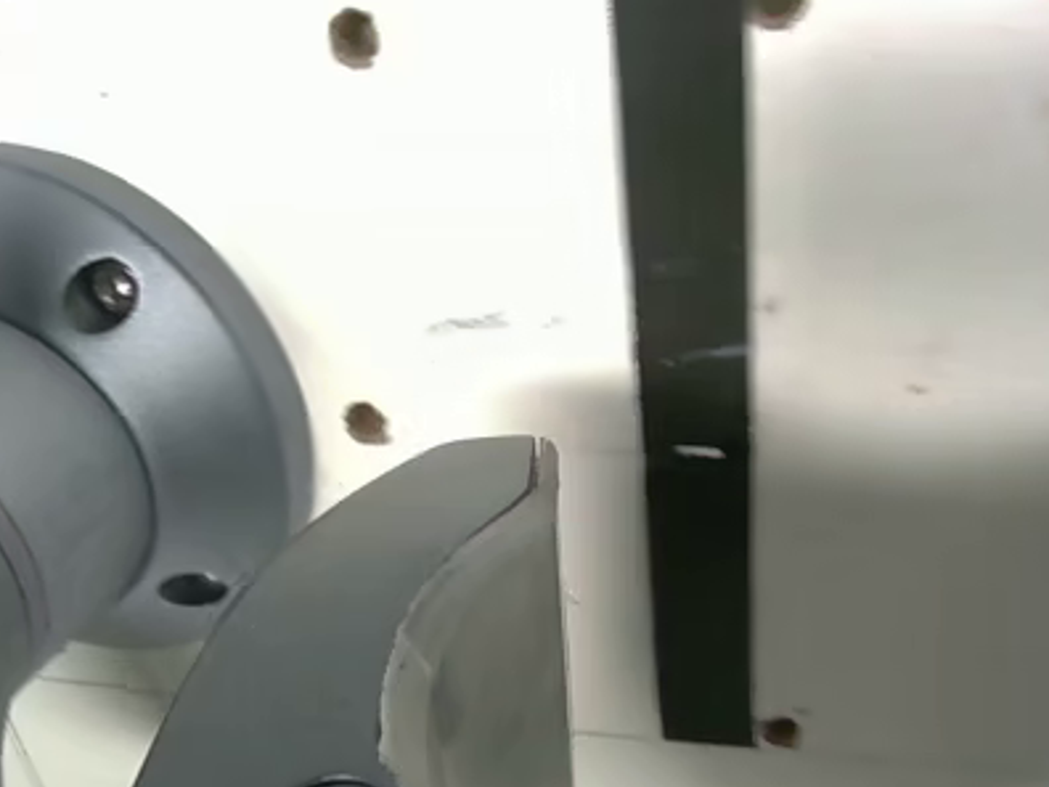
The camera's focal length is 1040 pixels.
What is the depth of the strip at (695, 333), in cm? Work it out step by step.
Physical size ≈ 1.9 cm
Endpoints: (633, 336), (747, 331)
Size in the image = sqrt((747 - 633)^2 + (336 - 331)^2) = 114 px
Distance from the camera = focal length * physical size / size in the image = 1040 * 1.9 / 114 = 17.3 cm
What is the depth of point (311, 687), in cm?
8.3
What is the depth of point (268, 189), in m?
0.177
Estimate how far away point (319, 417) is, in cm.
19.9
